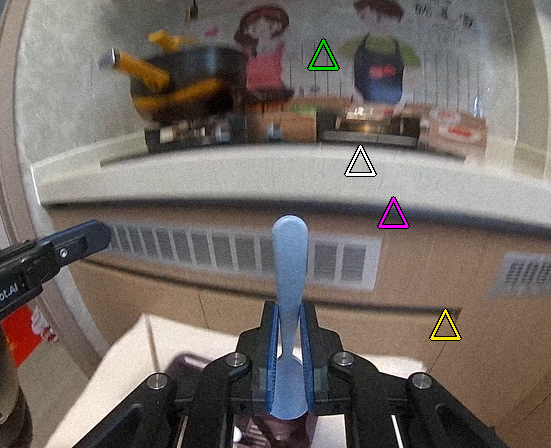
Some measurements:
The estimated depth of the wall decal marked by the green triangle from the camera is 68.4 centimetres.
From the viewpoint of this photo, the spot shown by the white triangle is 24.7 centimetres away.
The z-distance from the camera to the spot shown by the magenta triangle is 28.1 centimetres.
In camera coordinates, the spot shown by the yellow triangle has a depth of 31.4 centimetres.
